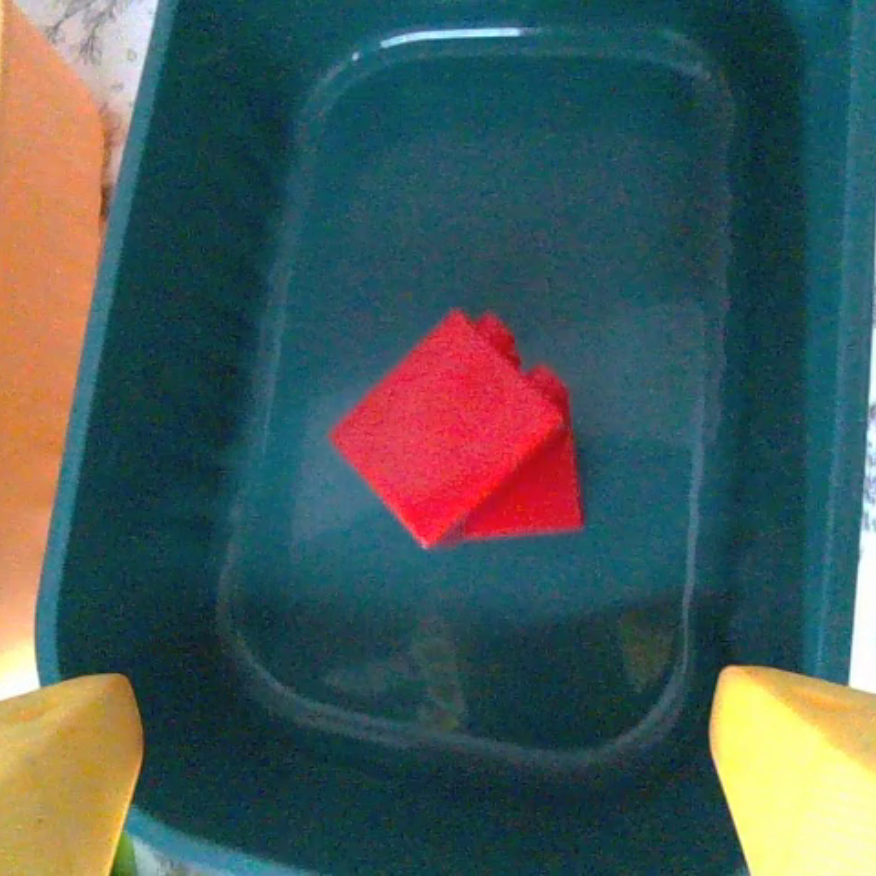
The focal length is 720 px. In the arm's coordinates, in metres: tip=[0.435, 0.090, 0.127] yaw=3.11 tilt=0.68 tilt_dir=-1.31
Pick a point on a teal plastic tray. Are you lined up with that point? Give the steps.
Teal plastic tray: pixel (634, 177)
Where the gripper would land if lowered vertically: (512, 645)
Error right in the picture: about 0.043 m
Error up in the picture: about 0.133 m
Picture right, in the arm's axes = (cos(yaw), sin(yaw)) = (cos(3.11), sin(3.11)) = (-1.000, 0.032)
Picture up, in the arm's axes = (-sin(yaw), cos(yaw)) = (-0.032, -1.000)
Move = error right * picture right + error up * picture up = 0.043 * (-1.000, 0.032) + 0.133 * (-0.032, -1.000) = (-0.047, -0.132) m
New position = tip + move = (0.435, 0.090) + (-0.047, -0.132) = (0.388, -0.042) m
Length of the move = sqrt((-0.047)^2 + (-0.132)^2) = 0.140 m
Lined up (within 0.02 m)? 0.140 >= 0.02, so no
